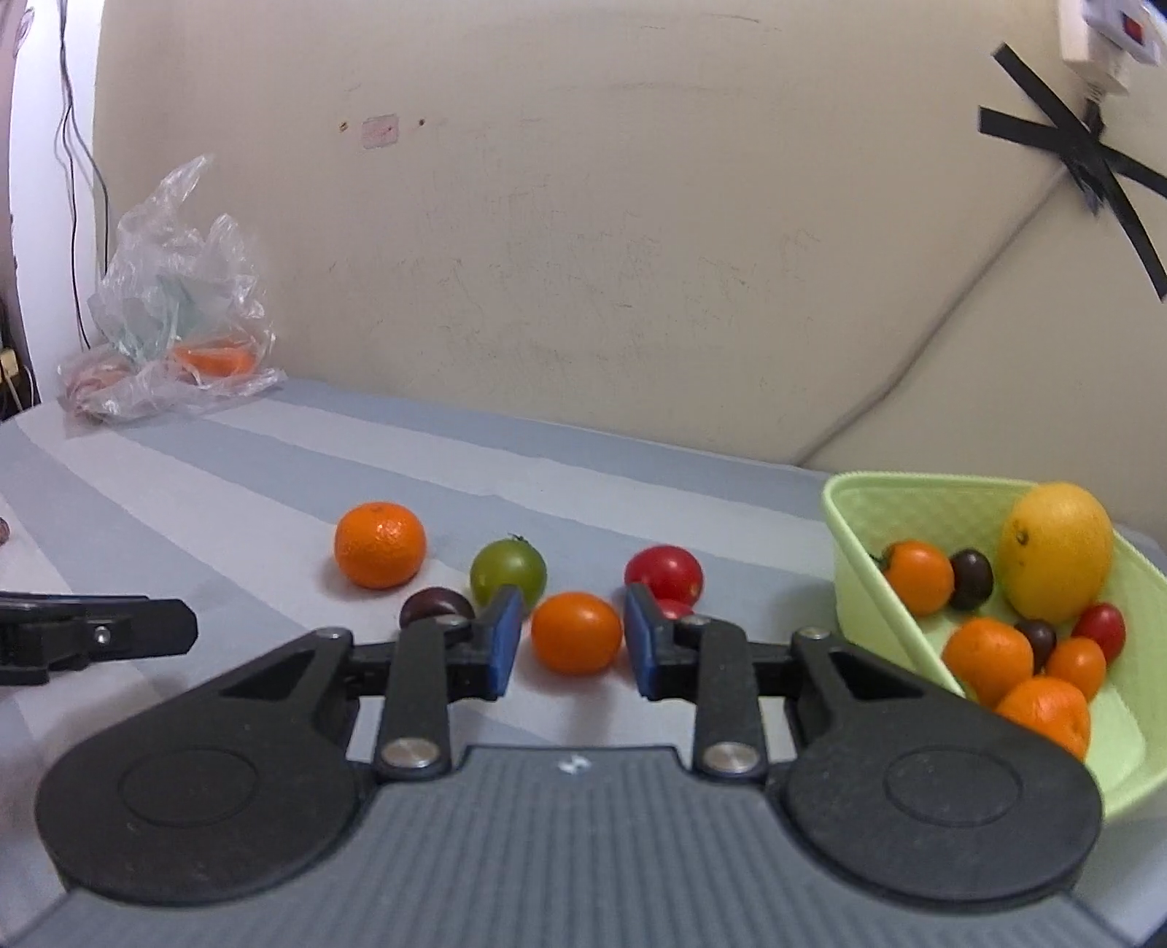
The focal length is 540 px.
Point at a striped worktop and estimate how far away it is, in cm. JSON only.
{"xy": [219, 466], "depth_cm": 29.8}
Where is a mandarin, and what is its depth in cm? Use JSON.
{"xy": [378, 544], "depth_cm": 20.3}
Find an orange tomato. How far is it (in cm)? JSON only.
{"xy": [575, 631], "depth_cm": 16.6}
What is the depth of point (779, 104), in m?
0.254
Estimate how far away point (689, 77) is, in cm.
26.3
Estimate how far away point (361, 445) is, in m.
0.337
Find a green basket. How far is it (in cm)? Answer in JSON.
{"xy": [912, 504], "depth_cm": 20.5}
